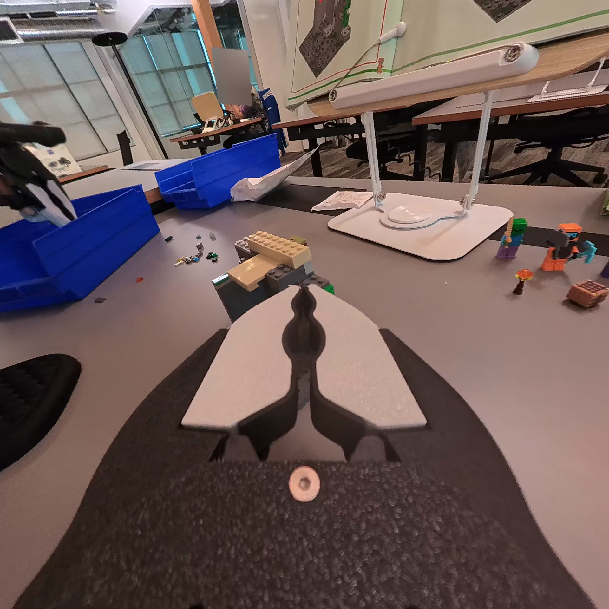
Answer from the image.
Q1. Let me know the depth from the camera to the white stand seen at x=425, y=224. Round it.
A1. 36 cm

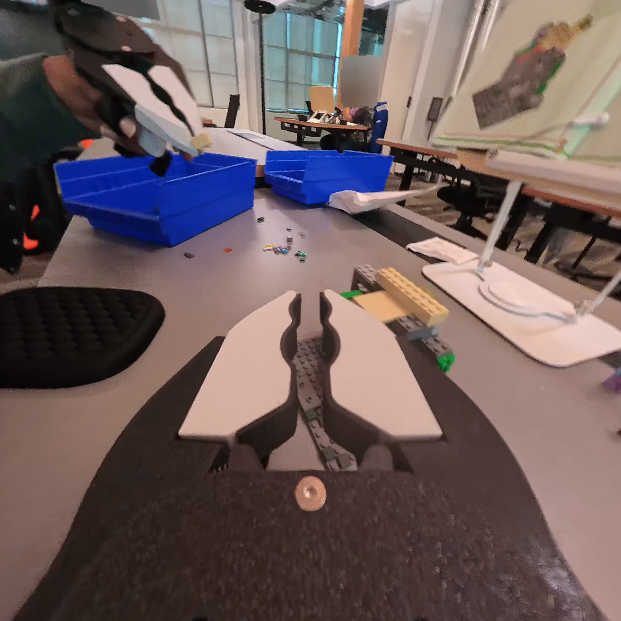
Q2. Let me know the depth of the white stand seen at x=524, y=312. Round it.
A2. 35 cm

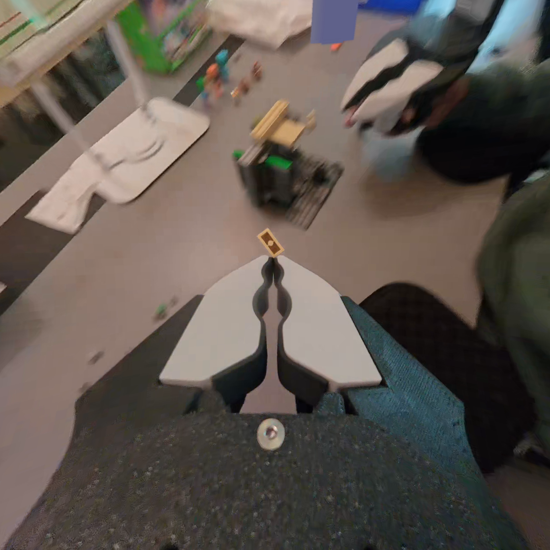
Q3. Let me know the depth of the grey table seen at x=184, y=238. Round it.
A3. 35 cm

